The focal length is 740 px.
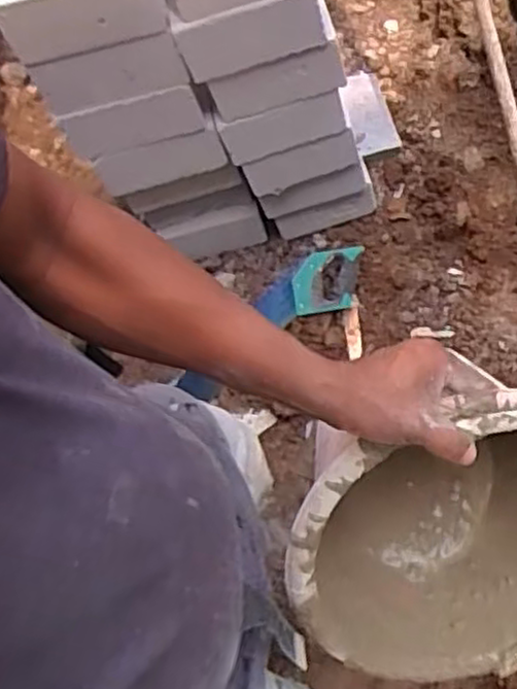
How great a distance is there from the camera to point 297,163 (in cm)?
131.3

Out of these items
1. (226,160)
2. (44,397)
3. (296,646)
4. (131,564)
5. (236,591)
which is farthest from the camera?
(226,160)

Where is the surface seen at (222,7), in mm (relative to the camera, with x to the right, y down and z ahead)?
(-49, -470, 1000)

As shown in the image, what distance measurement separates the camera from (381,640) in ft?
2.301

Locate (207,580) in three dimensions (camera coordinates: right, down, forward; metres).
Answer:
(-0.025, 0.126, 0.427)

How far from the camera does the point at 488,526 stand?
0.769m

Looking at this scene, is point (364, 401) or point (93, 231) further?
point (364, 401)

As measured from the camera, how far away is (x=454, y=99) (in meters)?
1.630

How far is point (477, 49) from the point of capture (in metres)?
1.578

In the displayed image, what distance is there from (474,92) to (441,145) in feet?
0.476

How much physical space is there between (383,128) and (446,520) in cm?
110.0

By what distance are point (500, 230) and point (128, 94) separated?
0.803 metres

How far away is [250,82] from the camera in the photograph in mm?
1131

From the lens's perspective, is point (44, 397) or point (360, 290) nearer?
point (44, 397)

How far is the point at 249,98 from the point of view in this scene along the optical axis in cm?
115.8

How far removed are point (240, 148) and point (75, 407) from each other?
0.972 metres

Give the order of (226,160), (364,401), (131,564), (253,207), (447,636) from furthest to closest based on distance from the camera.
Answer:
(253,207) > (226,160) > (447,636) > (364,401) > (131,564)

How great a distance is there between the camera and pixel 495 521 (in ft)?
2.518

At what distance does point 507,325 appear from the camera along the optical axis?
139.6cm

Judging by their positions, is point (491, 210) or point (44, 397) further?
point (491, 210)

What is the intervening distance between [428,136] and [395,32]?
364mm

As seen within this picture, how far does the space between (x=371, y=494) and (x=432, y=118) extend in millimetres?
1127

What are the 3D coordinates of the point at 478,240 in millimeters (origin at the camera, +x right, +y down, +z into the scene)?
(450, -213, 1456)
